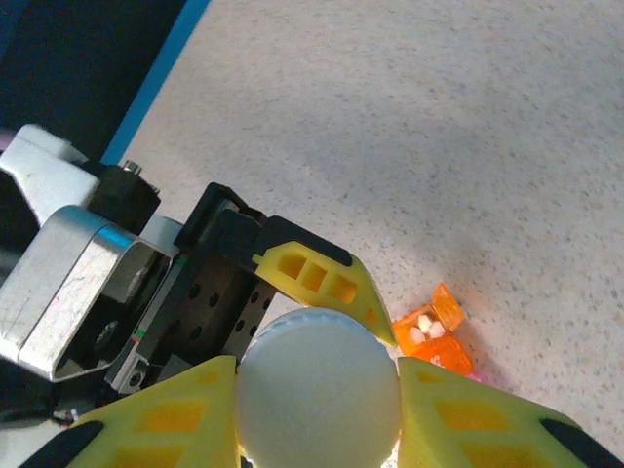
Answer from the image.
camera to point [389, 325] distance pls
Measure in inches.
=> Approximately 5.9 in.
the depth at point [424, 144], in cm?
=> Approximately 34.2 cm.
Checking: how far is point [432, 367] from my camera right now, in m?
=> Approximately 0.084 m.
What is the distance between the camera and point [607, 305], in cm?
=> Approximately 25.0 cm.
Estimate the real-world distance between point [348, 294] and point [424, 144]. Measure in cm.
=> Approximately 23.3 cm.
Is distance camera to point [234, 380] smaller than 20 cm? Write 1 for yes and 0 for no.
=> 1
